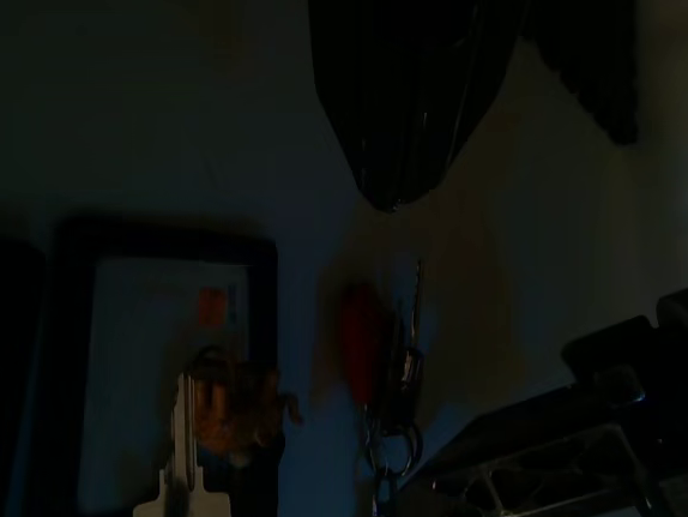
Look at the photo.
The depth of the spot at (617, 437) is 132 mm.
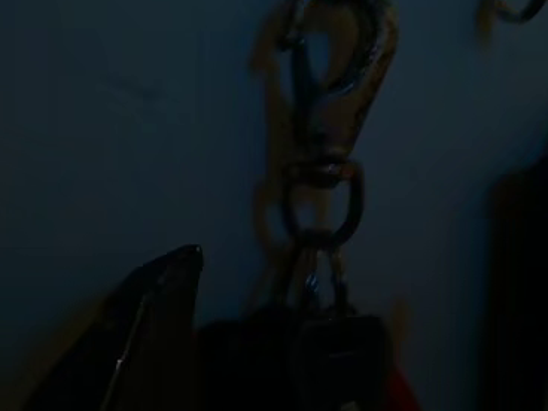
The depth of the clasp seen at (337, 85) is 117 mm.
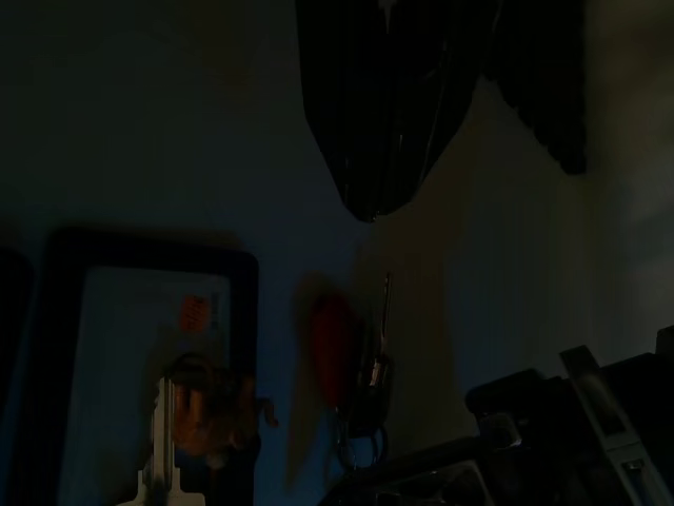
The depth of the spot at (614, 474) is 132 mm.
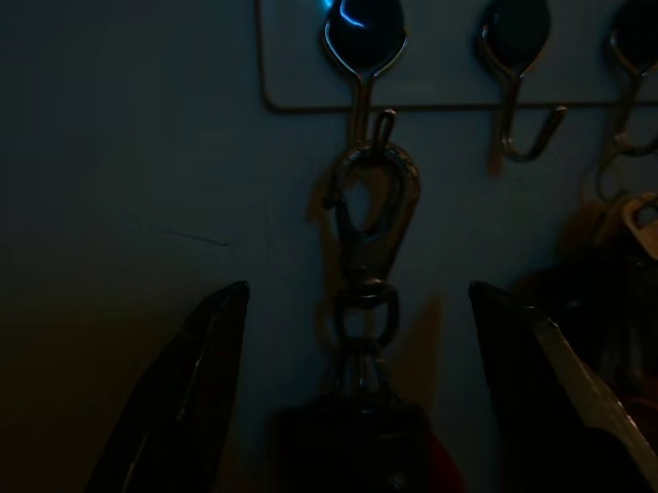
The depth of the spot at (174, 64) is 96 mm.
